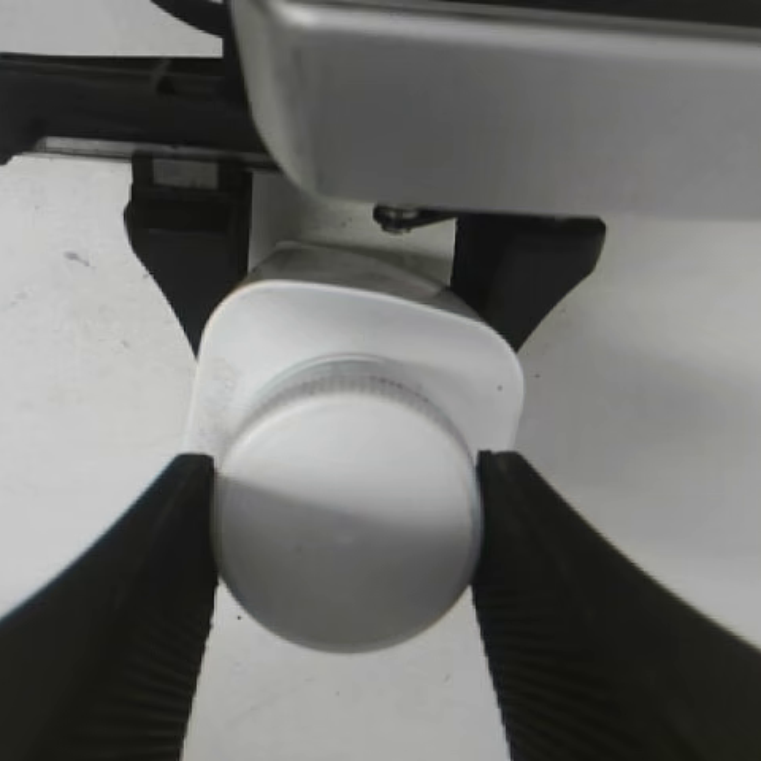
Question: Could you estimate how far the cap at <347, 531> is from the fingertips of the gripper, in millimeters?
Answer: It measures 15 mm.

